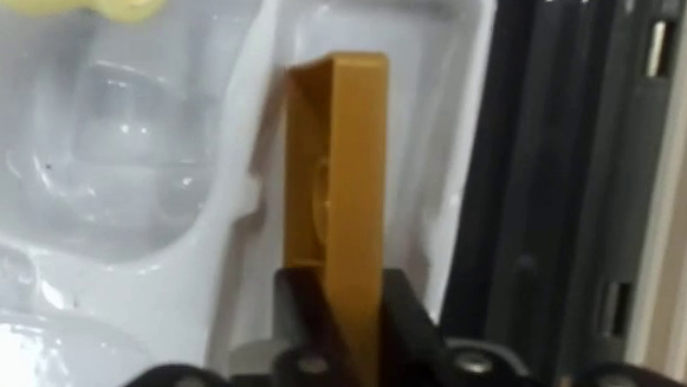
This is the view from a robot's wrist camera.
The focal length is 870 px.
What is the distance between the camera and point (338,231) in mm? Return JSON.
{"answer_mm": 155}

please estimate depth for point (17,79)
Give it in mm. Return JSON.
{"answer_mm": 182}

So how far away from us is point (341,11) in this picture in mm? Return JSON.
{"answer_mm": 176}

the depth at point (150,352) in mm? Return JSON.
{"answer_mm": 179}

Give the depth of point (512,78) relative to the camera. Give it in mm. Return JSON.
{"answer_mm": 188}

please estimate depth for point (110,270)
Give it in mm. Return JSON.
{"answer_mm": 177}

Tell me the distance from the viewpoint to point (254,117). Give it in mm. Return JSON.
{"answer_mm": 173}

